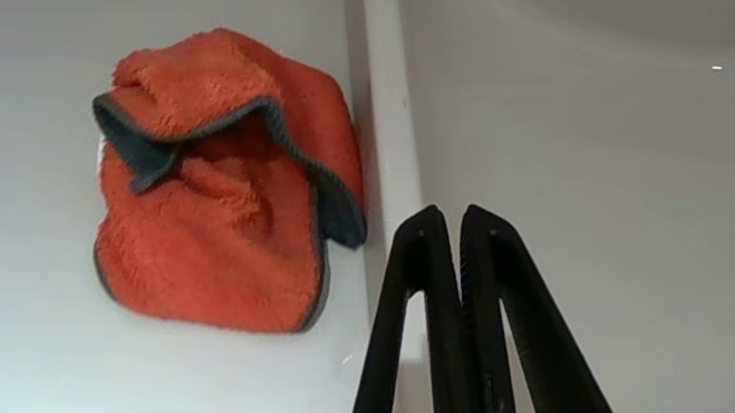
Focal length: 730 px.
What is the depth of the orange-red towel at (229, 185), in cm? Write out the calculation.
Actual span ≈ 11.7 cm
Edges: (227, 30), (231, 327)
Span in pixels = √((231 - 227)² + (327 - 30)²) = 297 px
Depth = focal length × actual span / span in pixels = 730 × 11.7 / 297 = 28.8 cm
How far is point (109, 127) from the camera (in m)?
0.286
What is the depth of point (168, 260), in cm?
28.6
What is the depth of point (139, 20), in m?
0.363
